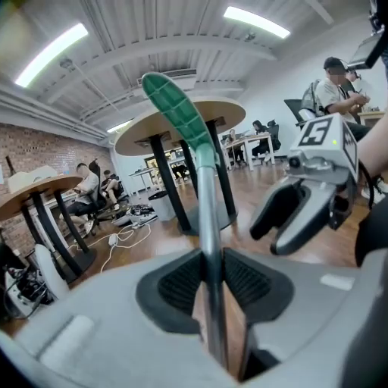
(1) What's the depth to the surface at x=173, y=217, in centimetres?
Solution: 120 centimetres
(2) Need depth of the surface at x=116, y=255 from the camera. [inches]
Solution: 32 inches
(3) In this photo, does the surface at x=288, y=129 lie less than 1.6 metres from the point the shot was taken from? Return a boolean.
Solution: false
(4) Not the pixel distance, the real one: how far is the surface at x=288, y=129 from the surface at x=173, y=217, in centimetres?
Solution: 346 centimetres
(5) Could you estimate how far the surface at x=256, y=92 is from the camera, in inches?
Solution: 100 inches
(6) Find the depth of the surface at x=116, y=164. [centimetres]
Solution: 438 centimetres
